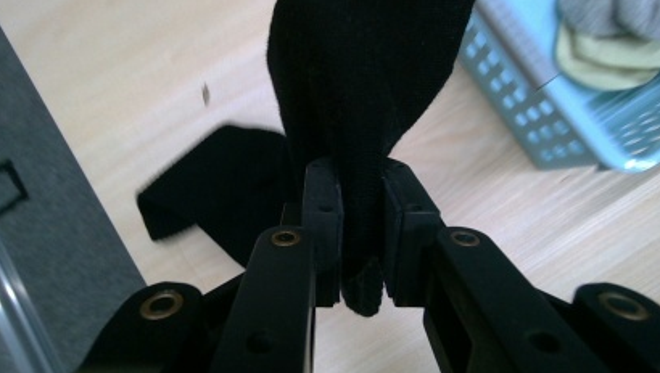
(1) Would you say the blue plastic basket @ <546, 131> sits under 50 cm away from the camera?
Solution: yes
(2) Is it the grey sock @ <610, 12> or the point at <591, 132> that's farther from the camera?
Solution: grey sock @ <610, 12>
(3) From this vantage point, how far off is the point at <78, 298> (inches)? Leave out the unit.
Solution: 34
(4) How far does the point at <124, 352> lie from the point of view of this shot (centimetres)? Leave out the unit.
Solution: 5
